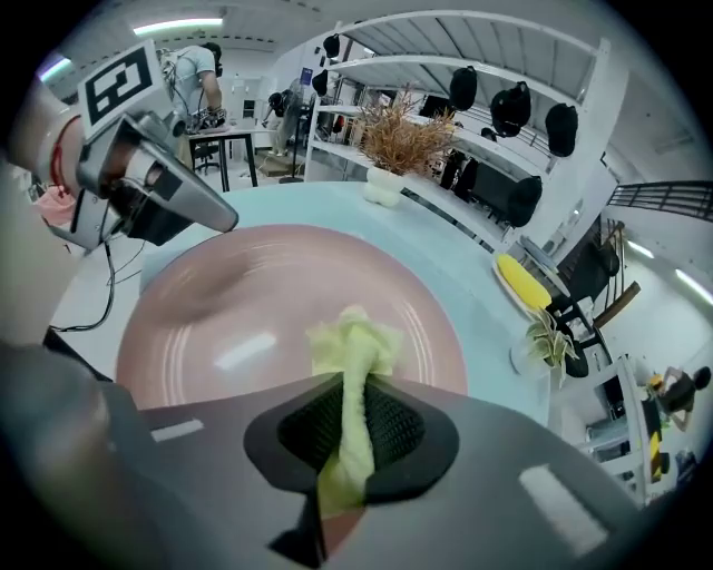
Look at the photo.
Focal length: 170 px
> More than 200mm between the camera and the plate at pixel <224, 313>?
No.
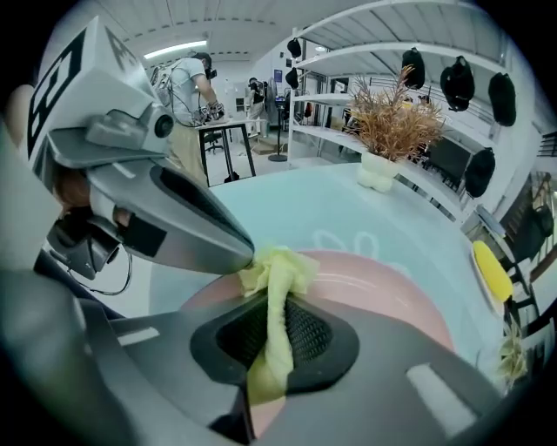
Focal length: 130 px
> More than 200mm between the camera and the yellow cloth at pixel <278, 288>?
No.
